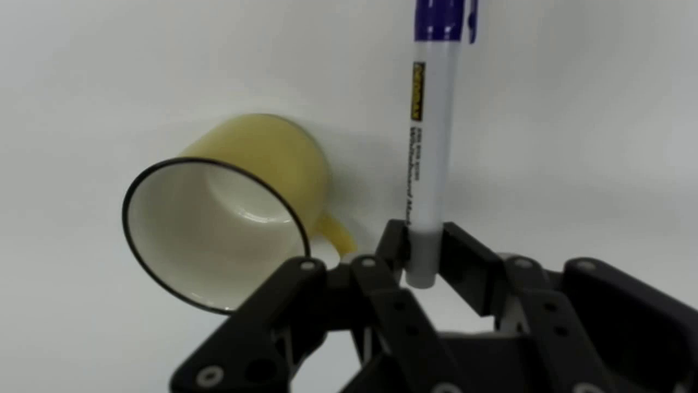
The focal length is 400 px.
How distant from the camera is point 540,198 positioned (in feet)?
0.861

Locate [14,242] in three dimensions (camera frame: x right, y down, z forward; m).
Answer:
(-0.281, 0.037, 0.335)

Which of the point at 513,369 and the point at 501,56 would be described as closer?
the point at 513,369

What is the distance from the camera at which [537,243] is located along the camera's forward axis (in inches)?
11.01

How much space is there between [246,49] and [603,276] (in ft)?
0.685

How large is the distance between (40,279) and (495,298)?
0.405 meters

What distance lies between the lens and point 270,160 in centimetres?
19.8

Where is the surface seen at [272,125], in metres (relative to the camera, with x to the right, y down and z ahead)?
(-0.047, -0.043, 0.236)

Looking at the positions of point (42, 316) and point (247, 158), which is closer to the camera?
point (247, 158)

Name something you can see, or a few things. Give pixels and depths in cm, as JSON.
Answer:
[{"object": "marker", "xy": [433, 136], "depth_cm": 13.9}]

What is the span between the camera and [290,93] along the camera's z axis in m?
0.243

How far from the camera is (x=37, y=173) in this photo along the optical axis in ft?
0.968

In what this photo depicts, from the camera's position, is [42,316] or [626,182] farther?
[42,316]

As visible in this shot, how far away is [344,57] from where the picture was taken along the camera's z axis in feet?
0.750

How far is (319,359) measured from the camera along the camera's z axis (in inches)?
4.58

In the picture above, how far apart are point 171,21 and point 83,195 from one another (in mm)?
157

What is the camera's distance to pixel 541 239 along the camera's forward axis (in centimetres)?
27.8

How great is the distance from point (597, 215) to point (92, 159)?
34.9cm
